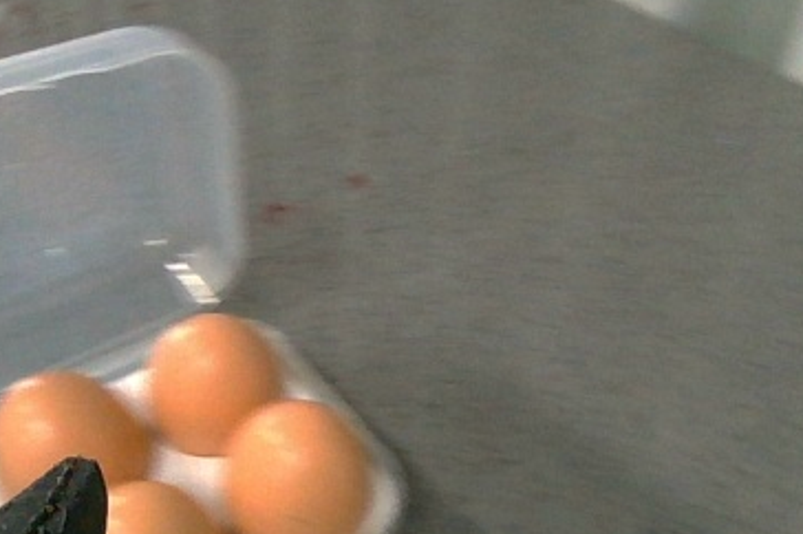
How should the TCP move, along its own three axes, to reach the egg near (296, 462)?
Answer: Left by 3 cm, down by 8 cm, forward by 10 cm
